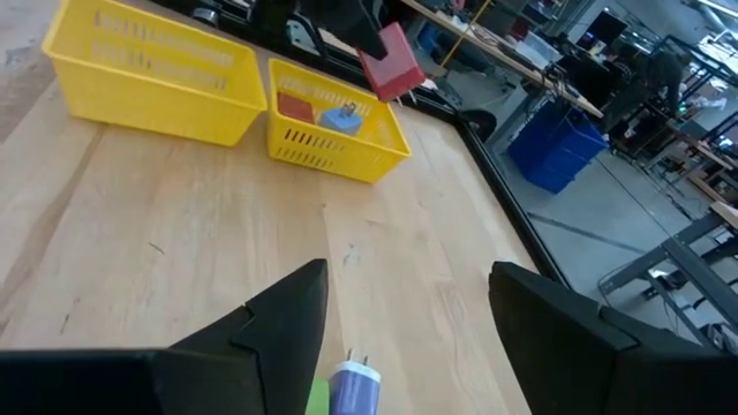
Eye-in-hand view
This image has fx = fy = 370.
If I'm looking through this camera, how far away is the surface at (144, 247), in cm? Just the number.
24.3
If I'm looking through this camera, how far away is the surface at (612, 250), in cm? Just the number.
297.9
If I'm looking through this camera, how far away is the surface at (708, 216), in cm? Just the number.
207.1
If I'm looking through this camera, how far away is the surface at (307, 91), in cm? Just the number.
43.0
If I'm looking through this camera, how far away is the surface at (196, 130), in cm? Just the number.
32.3
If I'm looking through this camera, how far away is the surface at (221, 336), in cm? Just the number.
6.2
